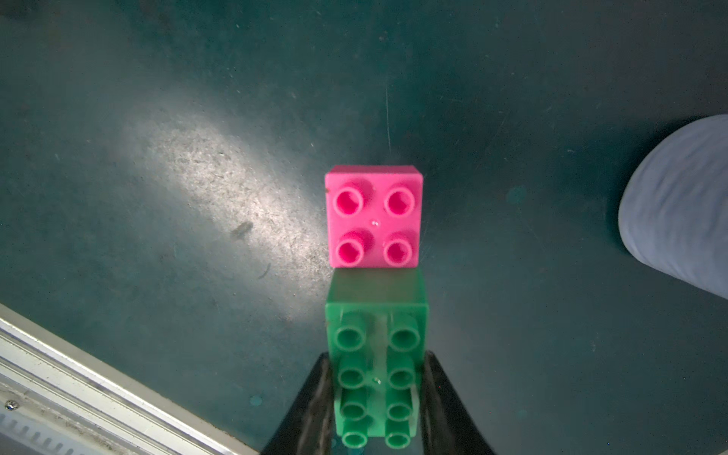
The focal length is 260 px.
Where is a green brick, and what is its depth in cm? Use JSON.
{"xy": [377, 308], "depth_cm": 7.9}
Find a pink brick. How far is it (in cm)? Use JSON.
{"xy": [372, 195], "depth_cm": 8.4}
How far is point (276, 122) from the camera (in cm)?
17.2
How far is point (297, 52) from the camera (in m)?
0.160
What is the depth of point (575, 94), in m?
0.167
